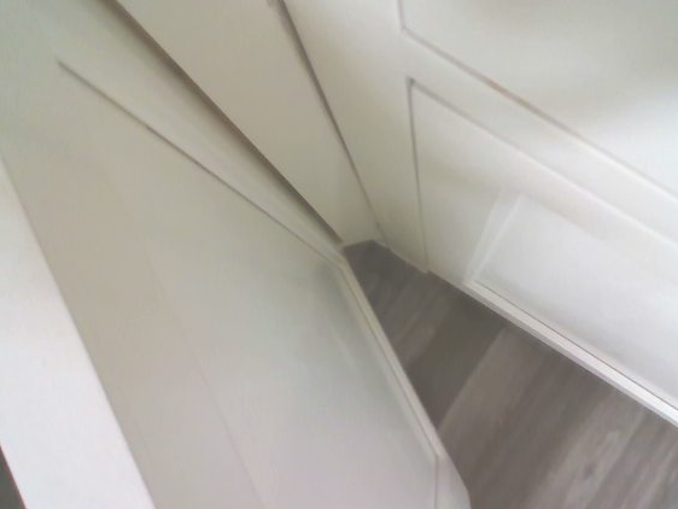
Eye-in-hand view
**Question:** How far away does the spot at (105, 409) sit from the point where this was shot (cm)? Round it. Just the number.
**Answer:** 12

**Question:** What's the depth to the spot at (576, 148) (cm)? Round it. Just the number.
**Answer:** 22

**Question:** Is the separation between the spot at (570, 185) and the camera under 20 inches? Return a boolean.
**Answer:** true

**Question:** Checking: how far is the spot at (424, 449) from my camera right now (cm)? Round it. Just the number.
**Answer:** 67

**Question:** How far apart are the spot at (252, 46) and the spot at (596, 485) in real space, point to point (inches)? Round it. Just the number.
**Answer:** 29

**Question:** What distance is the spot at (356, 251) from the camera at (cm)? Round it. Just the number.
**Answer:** 90

